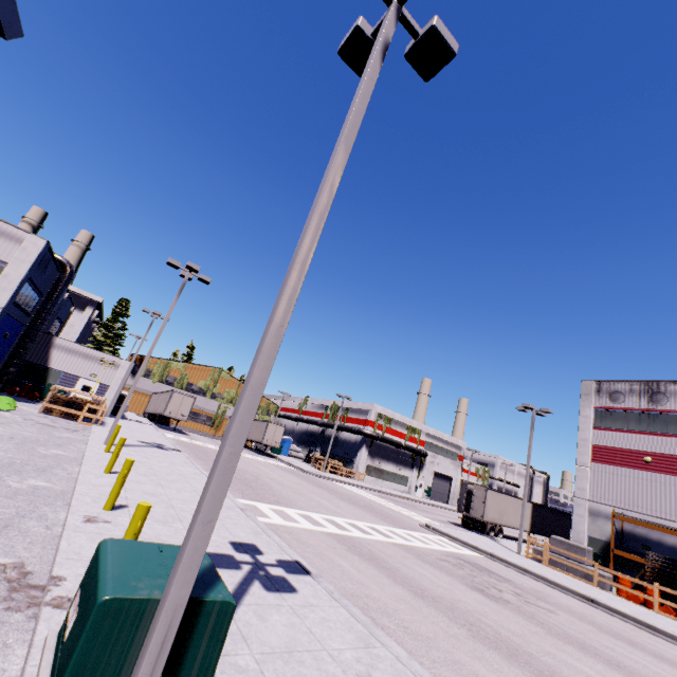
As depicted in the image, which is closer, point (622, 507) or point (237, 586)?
point (237, 586)

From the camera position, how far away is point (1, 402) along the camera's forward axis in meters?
17.7

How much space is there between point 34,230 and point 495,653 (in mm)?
83398

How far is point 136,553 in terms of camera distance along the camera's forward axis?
12.8ft

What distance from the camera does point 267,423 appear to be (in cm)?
4325

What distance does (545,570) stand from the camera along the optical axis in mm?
19094

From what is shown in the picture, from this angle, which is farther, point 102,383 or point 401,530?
point 102,383

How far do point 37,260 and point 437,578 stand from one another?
2835 centimetres

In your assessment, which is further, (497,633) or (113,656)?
(497,633)

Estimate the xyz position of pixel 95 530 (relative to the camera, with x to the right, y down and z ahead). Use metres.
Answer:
(-4.89, 3.87, 6.82)

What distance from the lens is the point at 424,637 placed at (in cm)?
721

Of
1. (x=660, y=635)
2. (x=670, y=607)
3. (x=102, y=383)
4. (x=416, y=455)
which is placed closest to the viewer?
(x=660, y=635)

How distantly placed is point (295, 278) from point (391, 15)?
15.9 ft

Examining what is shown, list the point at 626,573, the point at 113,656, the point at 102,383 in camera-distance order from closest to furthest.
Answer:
1. the point at 113,656
2. the point at 626,573
3. the point at 102,383

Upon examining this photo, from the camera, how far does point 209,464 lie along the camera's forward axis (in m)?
21.9

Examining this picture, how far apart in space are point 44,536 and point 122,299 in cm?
4869

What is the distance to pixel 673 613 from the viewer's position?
16359 mm

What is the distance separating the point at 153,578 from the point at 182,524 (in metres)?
6.08

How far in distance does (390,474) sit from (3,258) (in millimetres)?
48792

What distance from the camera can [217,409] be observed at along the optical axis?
5422 centimetres

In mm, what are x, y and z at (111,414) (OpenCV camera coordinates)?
(-21639, 7213, 32281)

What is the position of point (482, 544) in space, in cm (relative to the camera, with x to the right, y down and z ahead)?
(938, 1337, 2200)

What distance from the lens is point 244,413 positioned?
3404 millimetres
